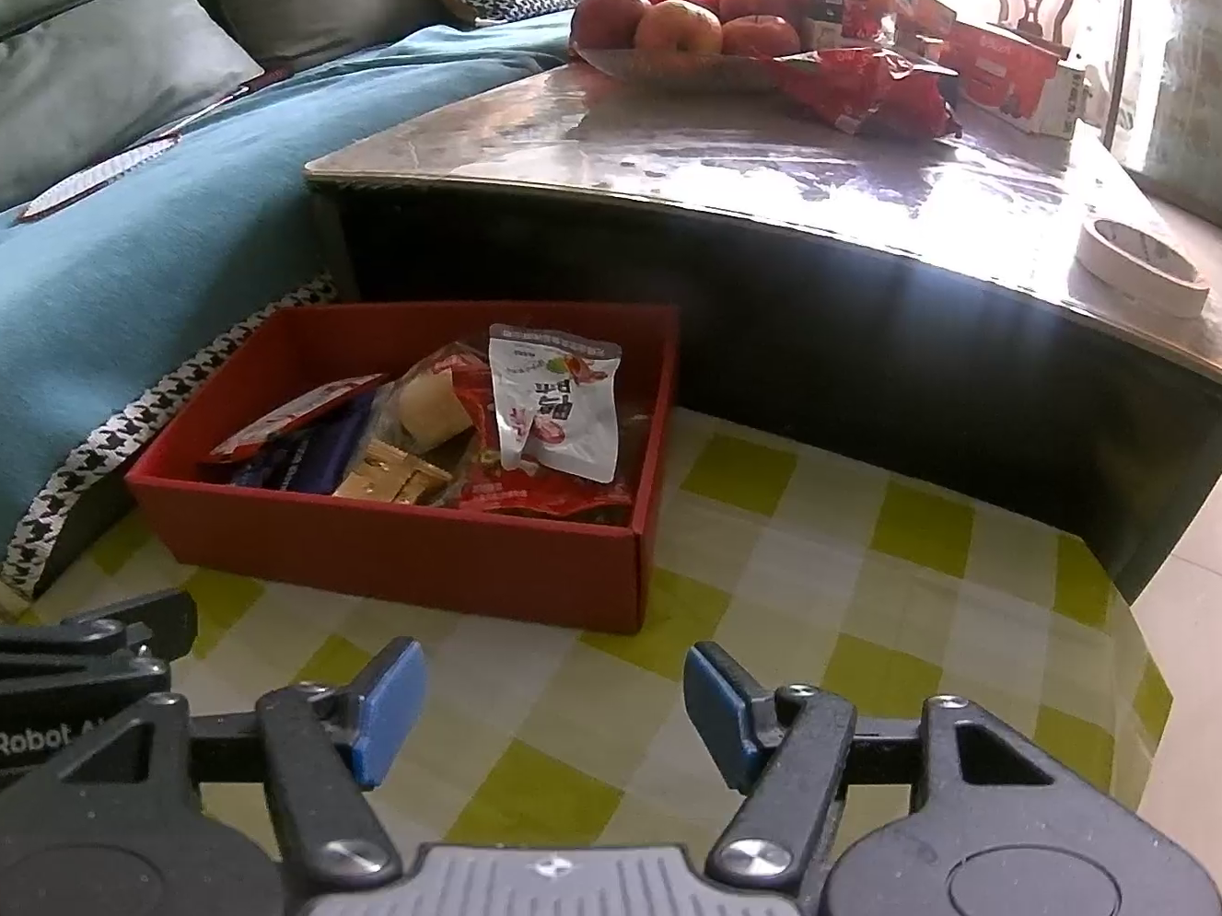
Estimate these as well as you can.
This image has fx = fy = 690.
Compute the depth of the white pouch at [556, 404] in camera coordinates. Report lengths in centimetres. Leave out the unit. 32.4
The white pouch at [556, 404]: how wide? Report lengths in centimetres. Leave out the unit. 5.7
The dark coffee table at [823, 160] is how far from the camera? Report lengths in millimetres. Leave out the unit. 378
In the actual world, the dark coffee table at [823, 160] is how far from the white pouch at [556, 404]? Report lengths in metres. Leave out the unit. 0.247
